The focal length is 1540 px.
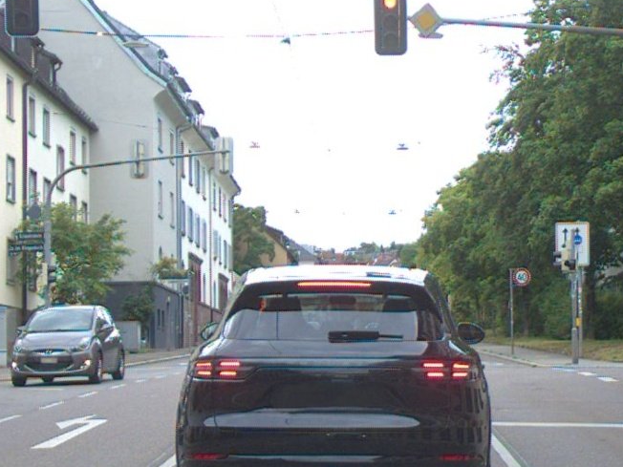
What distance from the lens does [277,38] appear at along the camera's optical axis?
3314 centimetres

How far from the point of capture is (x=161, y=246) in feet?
249

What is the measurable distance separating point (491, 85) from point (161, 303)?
22723mm

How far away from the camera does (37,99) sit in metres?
62.8

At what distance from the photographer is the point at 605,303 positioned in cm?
6567

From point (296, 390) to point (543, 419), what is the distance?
1095 cm

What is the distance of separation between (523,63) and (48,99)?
22258 mm

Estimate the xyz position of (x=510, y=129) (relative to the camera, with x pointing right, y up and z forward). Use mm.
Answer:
(7499, 3748, 57849)

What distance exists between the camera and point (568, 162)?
161 ft

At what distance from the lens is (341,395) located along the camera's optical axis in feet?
29.2

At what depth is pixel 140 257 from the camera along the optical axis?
73612 mm

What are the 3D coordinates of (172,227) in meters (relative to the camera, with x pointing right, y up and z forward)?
(-7.08, 0.28, 79.69)

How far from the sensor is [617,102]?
48.8 m

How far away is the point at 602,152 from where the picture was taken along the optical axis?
154ft

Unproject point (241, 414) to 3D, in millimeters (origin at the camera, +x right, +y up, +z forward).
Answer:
(-405, -1007, 8994)
